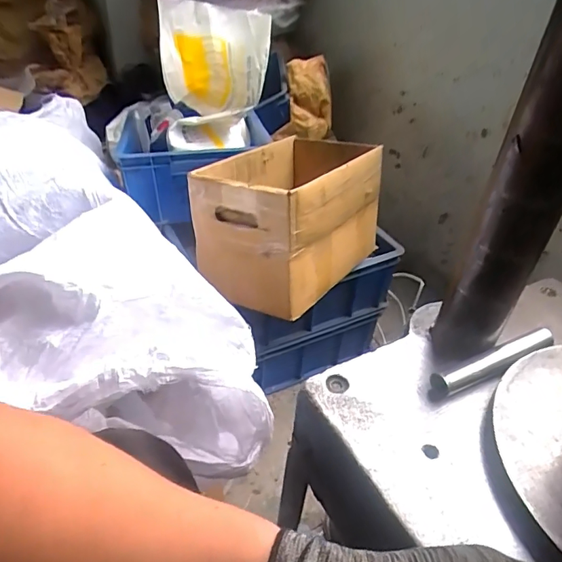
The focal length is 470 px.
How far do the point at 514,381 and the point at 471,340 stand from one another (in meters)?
0.060

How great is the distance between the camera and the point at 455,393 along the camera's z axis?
1.476ft

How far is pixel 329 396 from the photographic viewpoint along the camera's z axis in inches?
17.65

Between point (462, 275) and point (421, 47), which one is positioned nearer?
point (462, 275)

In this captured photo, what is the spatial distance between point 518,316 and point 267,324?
42.5 cm

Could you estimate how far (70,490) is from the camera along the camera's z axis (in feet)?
0.809

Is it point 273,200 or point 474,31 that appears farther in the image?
point 474,31

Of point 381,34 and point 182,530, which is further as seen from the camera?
point 381,34

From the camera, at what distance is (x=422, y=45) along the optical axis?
118.6cm

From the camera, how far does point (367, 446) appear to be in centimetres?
41.2

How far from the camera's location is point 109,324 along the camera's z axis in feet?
1.647

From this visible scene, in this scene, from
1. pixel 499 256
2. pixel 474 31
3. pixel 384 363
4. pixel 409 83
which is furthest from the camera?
pixel 409 83

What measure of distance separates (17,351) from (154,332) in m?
0.141

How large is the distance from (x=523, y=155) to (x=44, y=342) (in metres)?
0.473

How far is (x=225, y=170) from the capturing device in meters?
0.765

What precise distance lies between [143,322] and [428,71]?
1006 millimetres

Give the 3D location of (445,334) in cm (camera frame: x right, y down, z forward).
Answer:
(17.6, 5.7, 50.6)

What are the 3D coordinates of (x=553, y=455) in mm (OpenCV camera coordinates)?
(228, 146, 395)

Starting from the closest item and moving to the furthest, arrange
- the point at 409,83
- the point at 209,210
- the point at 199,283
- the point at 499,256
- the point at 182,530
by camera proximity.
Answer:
1. the point at 182,530
2. the point at 499,256
3. the point at 199,283
4. the point at 209,210
5. the point at 409,83

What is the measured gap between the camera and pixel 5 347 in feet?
1.613

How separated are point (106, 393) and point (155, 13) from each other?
1351 mm

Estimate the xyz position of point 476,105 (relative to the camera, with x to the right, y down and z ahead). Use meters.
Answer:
(0.447, -0.401, 1.078)

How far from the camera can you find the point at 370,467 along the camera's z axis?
0.394m
